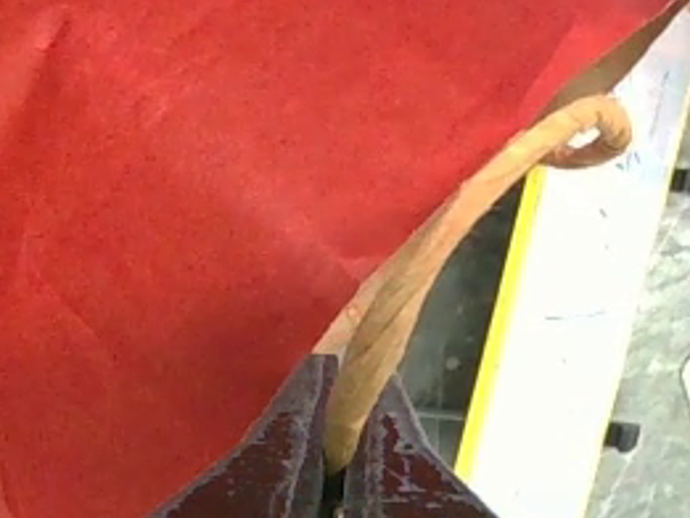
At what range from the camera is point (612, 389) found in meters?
0.55

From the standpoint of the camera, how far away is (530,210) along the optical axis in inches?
14.78

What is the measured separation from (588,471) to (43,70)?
0.43 meters

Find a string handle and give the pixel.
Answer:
(479, 181)

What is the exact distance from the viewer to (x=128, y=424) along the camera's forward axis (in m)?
0.18

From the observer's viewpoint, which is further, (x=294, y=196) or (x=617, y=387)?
(x=617, y=387)

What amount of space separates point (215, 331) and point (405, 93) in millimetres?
50

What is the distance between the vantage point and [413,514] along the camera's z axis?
8.8cm

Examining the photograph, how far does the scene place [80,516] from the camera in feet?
0.61

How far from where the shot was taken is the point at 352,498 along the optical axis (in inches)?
3.75

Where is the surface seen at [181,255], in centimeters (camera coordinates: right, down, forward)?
(-2.7, -0.1, 17.4)

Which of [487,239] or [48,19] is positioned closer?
[48,19]

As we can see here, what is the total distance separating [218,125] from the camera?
0.18m

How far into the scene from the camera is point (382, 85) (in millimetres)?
173

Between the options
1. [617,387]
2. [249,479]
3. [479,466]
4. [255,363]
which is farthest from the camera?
[617,387]

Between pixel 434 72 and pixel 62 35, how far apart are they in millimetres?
68

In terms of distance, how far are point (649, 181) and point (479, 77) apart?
364 mm

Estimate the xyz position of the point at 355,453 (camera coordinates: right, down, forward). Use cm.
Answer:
(0.1, 2.0, 10.6)
